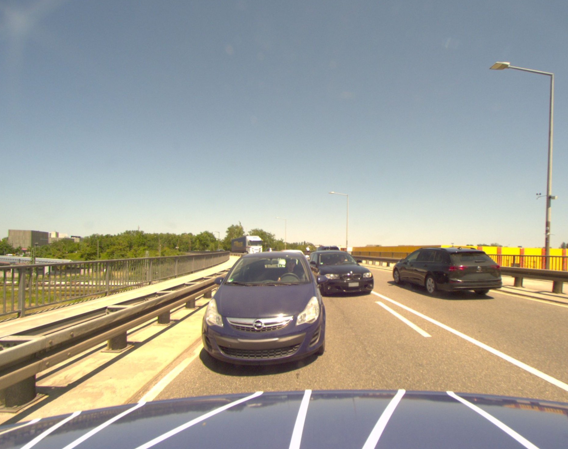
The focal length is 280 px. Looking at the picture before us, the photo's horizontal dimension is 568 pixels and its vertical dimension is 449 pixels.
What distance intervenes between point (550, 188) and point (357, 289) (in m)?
9.53

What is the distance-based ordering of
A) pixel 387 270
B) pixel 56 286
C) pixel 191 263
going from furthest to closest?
pixel 387 270, pixel 191 263, pixel 56 286

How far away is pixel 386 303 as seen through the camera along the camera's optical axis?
25.1 feet

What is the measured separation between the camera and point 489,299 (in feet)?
23.3

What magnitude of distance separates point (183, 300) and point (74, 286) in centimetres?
328

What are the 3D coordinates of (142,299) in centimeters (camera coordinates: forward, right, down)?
(835, -410, 221)

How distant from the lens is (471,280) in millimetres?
6381

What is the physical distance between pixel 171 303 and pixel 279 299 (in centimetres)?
216

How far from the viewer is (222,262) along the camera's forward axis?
23.9 m

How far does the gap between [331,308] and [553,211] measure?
1061 cm

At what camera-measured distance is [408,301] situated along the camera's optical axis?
25.6ft

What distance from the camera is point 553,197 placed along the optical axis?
10344 millimetres

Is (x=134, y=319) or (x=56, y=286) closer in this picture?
(x=134, y=319)

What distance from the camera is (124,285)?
28.5 feet

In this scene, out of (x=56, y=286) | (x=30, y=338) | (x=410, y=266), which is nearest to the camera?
(x=30, y=338)

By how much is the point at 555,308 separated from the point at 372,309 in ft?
14.8

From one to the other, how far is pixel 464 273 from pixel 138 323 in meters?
6.97

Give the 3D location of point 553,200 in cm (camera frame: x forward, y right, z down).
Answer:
(1027, 1081, -97)

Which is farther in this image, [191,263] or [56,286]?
[191,263]

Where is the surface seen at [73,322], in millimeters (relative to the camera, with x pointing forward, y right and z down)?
(5767, -4165, 1987)

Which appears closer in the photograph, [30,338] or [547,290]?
[30,338]

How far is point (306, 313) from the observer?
3528mm

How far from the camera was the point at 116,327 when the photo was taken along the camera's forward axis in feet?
11.3
